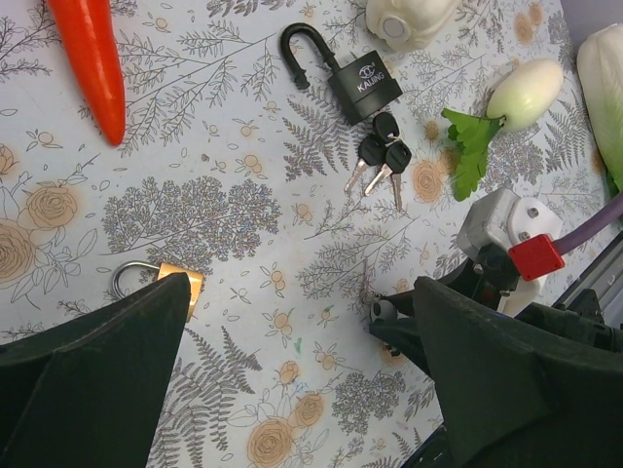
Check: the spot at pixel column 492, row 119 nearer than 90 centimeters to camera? Yep
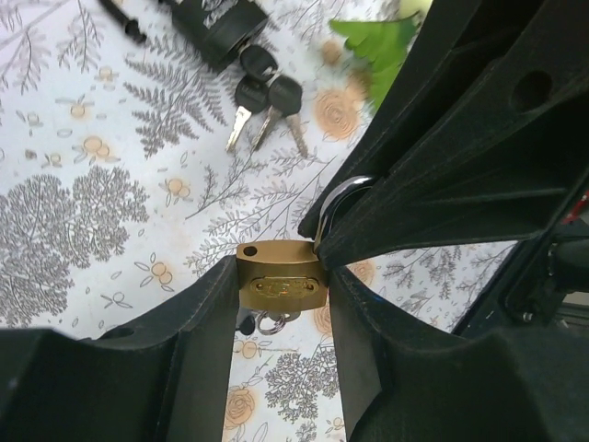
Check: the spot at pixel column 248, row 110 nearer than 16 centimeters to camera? Nope
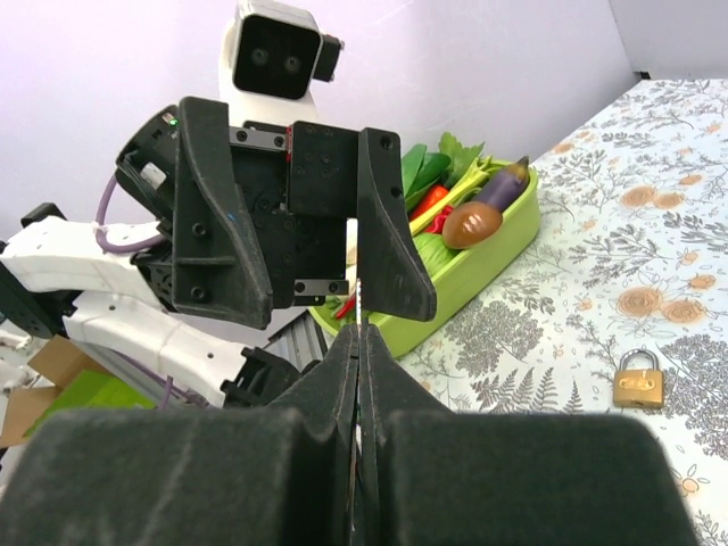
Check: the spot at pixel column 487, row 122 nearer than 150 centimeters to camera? Yep
